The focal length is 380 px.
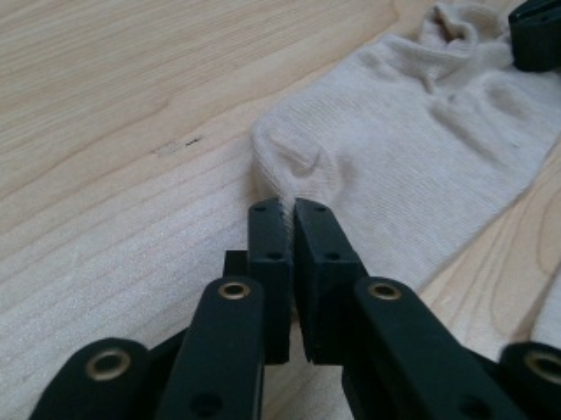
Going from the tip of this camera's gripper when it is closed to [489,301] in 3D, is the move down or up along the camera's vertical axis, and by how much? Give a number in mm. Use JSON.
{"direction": "down", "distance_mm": 20}

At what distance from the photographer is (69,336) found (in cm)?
9.4

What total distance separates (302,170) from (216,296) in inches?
2.36

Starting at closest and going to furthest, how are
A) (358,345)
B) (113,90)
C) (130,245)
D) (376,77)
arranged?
(358,345) < (130,245) < (113,90) < (376,77)

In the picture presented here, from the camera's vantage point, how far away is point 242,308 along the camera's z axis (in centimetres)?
6.6

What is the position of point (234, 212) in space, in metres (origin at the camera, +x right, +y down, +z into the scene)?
(-0.015, 0.001, 0.121)

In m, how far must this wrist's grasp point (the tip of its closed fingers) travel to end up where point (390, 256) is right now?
0.03

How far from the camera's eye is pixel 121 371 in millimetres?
55

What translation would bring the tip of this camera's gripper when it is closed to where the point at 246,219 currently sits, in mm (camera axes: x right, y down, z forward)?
(-11, -5, 6)

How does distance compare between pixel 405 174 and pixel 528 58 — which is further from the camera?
pixel 528 58

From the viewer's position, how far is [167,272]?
108 millimetres

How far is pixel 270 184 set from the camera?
0.357 feet

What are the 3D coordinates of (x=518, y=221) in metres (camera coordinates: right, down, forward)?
(0.082, 0.004, 0.139)

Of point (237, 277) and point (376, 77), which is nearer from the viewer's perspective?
point (237, 277)

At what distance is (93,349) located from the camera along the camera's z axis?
0.06 m

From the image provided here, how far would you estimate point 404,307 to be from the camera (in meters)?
0.07

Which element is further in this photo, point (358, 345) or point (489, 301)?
point (489, 301)

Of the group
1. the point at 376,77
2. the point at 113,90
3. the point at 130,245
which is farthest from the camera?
the point at 376,77

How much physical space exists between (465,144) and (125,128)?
0.406ft

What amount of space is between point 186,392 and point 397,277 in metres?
0.07

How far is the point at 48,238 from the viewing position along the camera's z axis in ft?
0.35

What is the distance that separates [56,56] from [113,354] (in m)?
0.14

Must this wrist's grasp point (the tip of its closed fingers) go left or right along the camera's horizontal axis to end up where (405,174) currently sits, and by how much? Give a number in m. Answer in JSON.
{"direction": "right", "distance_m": 0.040}

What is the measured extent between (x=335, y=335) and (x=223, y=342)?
28 millimetres

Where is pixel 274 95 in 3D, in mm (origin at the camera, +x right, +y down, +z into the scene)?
(-3, -46, 152)

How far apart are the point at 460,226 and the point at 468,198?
1.3 cm

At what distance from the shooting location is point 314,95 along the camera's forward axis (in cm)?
14.6
